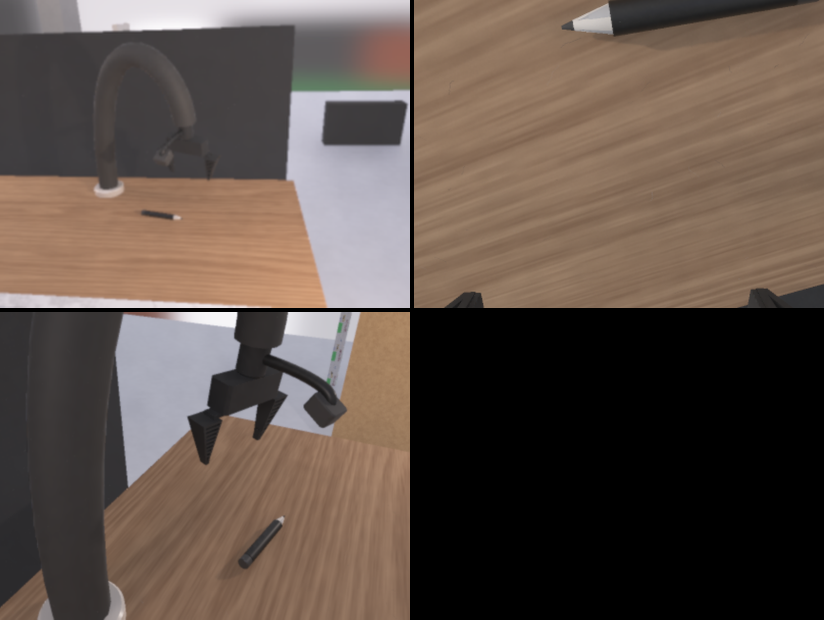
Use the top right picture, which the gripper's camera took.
The marker located at x=701, y=3 appears at a camera distance of 0.161 metres.
distance from the marker located at x=701, y=3 to pixel x=571, y=9 is roughly 0.062 metres
In the depth comparison of pixel x=641, y=10 and pixel x=453, y=245, the closer one is pixel x=641, y=10.
